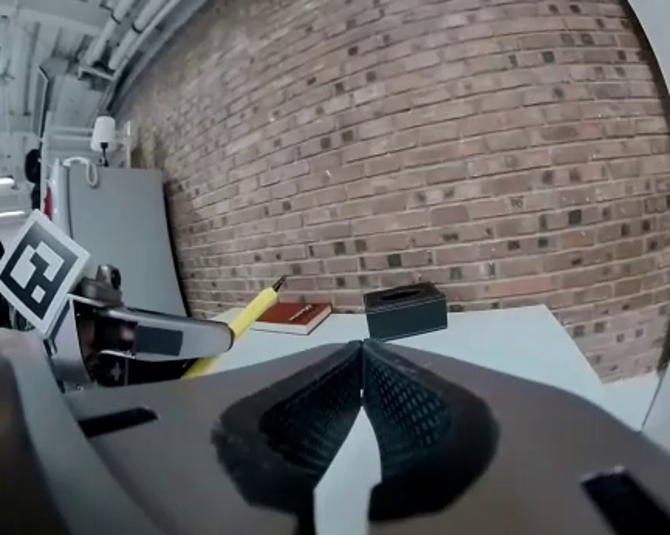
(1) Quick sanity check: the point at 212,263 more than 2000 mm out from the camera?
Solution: Nope.
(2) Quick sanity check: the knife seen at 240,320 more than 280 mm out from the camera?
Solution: Nope.
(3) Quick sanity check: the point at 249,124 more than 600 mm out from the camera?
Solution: Yep.
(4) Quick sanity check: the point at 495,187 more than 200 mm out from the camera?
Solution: Yep.
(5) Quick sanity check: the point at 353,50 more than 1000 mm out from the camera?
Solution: Nope.
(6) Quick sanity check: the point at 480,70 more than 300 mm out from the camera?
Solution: Yep.
